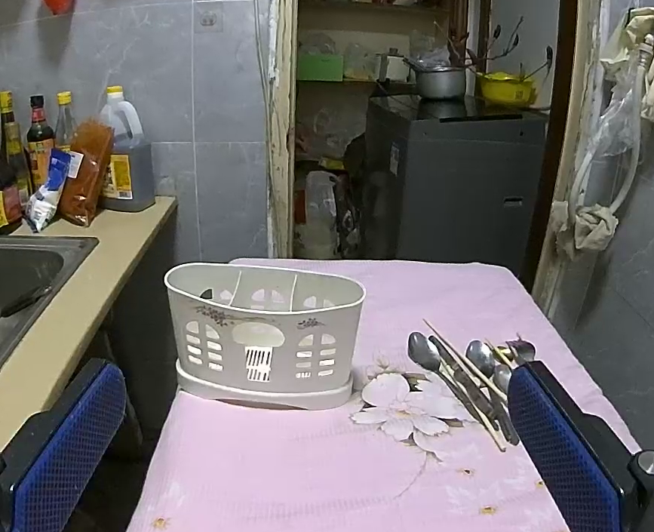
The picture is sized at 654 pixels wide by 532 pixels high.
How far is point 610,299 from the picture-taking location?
3.392 ft

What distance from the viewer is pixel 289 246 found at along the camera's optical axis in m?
1.069

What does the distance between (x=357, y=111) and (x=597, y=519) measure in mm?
2209

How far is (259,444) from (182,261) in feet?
2.301

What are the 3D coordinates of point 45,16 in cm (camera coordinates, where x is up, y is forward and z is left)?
(52.2, 75.1, 60.2)

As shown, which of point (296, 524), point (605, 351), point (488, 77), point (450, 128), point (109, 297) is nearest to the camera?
point (296, 524)

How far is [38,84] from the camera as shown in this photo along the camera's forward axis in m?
0.818

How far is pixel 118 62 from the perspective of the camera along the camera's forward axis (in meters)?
0.820

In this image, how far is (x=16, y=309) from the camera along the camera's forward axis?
57.1 cm

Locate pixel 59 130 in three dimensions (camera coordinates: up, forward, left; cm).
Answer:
(28.5, 85.4, 58.0)

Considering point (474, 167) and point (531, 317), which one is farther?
point (474, 167)

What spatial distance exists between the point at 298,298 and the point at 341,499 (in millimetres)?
204

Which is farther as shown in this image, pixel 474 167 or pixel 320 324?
pixel 474 167

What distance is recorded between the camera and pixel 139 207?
87.5 cm

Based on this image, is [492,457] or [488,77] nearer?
[492,457]

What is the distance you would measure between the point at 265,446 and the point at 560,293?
1.019 m

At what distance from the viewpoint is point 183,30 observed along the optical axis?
2.644 feet

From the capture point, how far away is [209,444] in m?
0.407

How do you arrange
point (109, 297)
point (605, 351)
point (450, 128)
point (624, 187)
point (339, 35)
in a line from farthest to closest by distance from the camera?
1. point (339, 35)
2. point (450, 128)
3. point (605, 351)
4. point (624, 187)
5. point (109, 297)

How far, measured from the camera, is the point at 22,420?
1.260 ft

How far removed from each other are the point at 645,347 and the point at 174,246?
1.119m

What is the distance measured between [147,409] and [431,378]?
3.293 feet

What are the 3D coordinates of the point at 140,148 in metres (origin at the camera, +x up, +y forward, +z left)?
(0.225, 0.835, 0.364)
